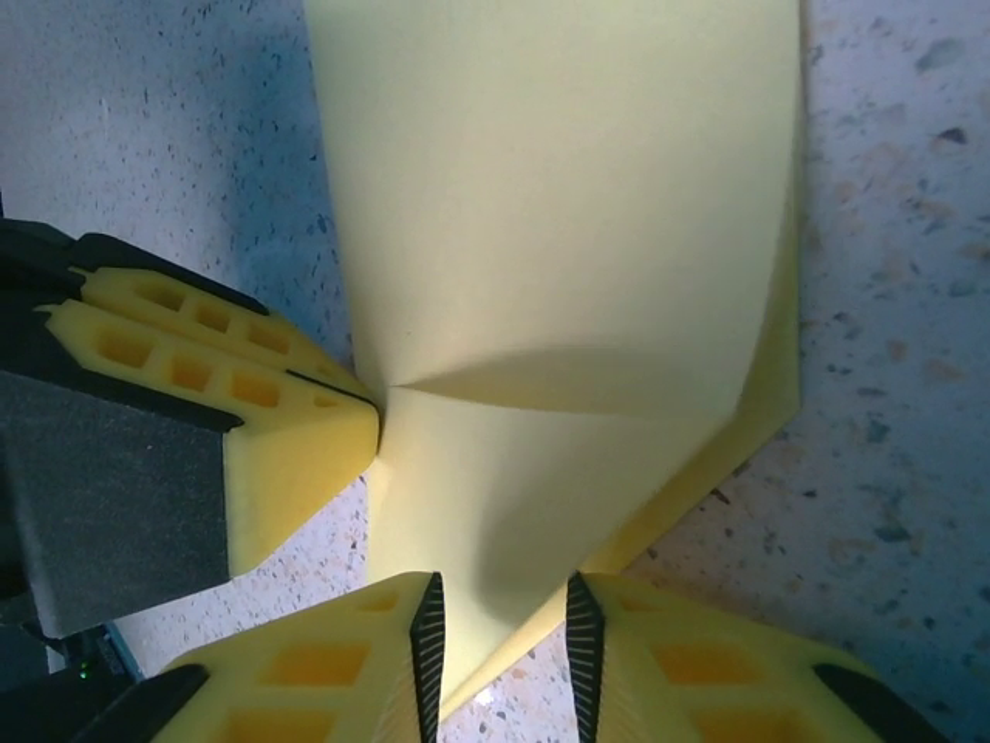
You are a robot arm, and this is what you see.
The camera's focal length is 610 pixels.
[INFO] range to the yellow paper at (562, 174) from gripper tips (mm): 67
